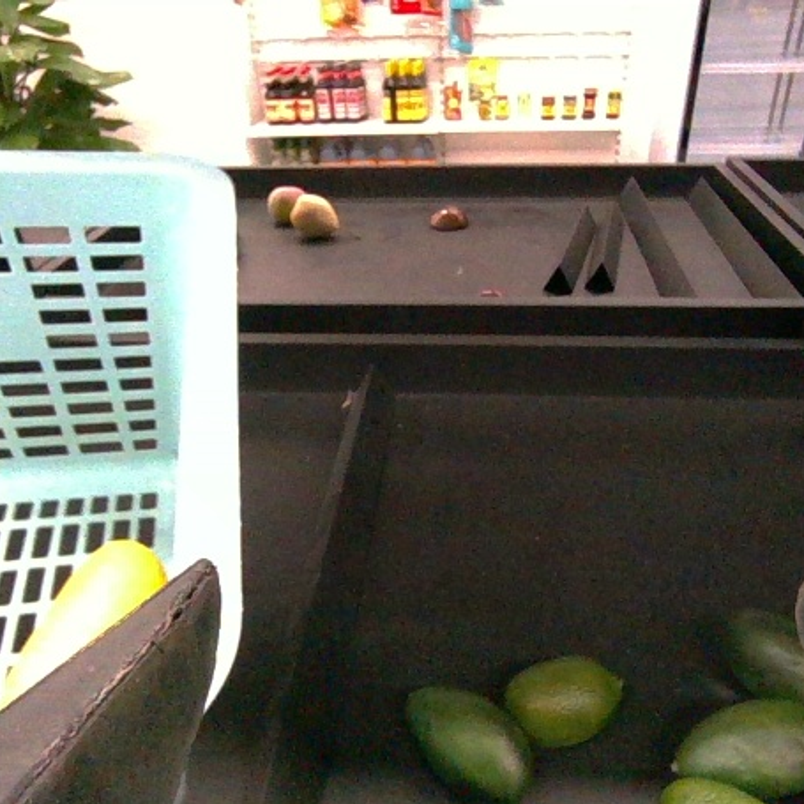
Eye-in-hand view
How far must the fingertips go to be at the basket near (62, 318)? 342 mm
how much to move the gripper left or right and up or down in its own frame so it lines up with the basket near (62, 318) left 209 mm and down 60 mm
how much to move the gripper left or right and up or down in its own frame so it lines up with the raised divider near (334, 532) left 97 mm and down 260 mm
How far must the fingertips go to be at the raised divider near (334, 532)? 440 mm
